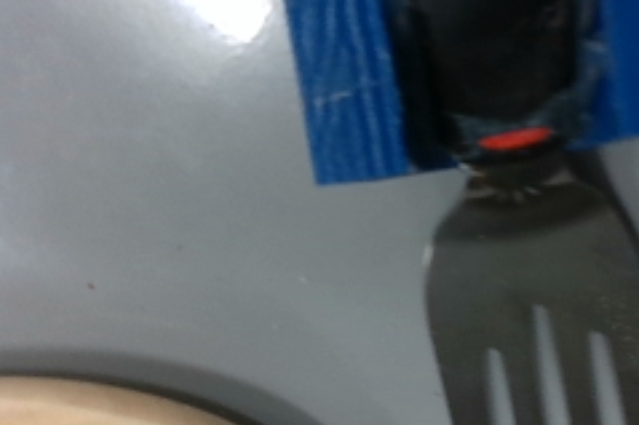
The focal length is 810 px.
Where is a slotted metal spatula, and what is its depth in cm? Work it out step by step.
Position in the image: (541, 308)
Opposite edges: (432, 261), (631, 234)
Apparent span = √((631 − 432)² + (261 − 234)²) = 201 px
Real span ≈ 3.7 cm
Depth = focal length × real span ÷ apparent span = 810 × 3.7 ÷ 201 = 14.9 cm
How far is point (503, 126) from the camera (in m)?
0.11
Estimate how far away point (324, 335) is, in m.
0.17
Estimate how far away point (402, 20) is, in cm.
10.0
